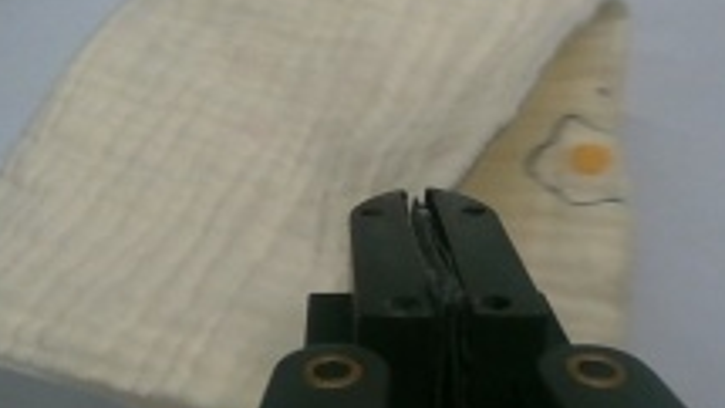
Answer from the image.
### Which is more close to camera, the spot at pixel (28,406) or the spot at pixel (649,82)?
The spot at pixel (28,406).

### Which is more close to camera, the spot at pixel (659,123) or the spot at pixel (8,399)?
The spot at pixel (8,399).

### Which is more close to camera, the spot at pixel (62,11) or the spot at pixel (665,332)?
The spot at pixel (665,332).

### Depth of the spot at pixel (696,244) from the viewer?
Approximately 189 mm.

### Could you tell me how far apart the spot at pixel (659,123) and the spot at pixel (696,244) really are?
Approximately 41 mm.

